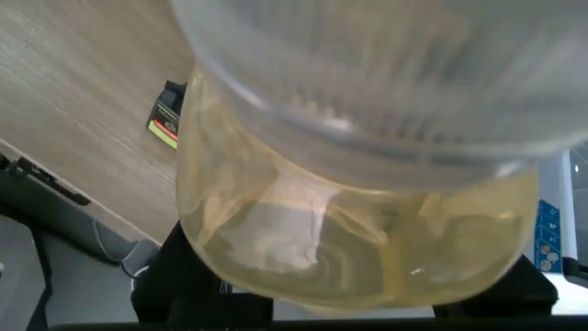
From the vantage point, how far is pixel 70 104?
0.396m

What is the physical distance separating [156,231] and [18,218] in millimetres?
800

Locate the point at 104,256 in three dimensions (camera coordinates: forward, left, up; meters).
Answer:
(0.991, 0.625, -0.303)

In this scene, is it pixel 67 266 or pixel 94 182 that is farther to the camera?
pixel 67 266

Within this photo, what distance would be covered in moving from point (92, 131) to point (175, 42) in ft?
0.664

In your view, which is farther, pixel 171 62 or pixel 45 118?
pixel 171 62

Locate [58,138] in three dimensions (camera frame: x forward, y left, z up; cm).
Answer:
(37.8, 29.7, 3.3)

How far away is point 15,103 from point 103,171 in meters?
0.125

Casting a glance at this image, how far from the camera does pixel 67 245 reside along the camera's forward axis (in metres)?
0.945

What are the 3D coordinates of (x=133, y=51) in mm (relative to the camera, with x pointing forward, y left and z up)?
(461, 245, 173)

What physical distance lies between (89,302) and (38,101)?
2.710 ft

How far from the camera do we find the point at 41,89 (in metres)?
0.383

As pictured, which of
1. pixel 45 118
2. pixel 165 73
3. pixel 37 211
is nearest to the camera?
pixel 45 118

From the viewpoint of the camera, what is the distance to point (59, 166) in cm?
37.1

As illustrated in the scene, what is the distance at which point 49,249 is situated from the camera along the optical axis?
3.011ft

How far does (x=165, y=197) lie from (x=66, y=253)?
0.768m

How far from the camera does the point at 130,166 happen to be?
416mm

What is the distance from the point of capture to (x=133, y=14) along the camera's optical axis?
47.8 centimetres

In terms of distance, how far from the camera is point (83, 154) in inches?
15.31

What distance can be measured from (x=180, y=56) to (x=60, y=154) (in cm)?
23.5

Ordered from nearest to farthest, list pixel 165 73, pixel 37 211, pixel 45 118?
pixel 45 118, pixel 165 73, pixel 37 211

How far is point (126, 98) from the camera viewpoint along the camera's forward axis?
0.436 m
